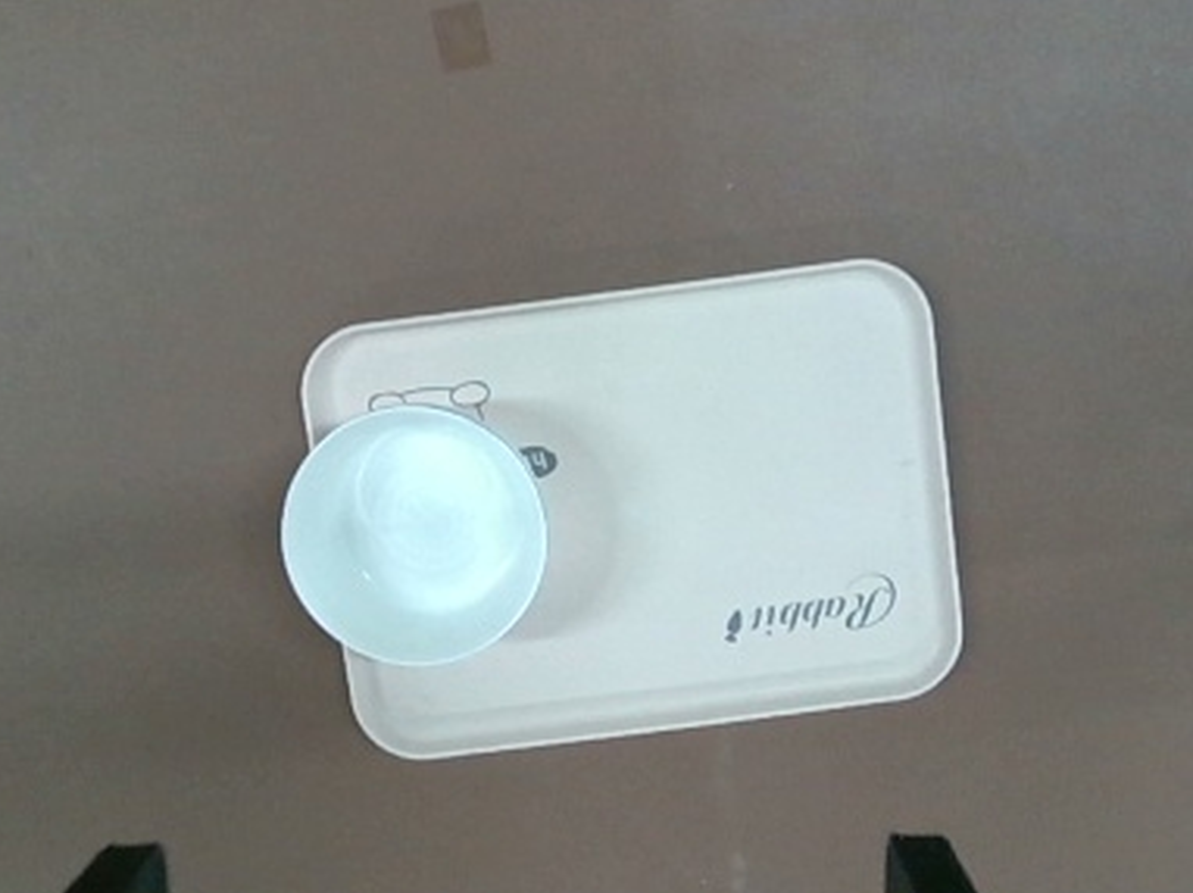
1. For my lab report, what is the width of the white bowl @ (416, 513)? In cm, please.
11.8
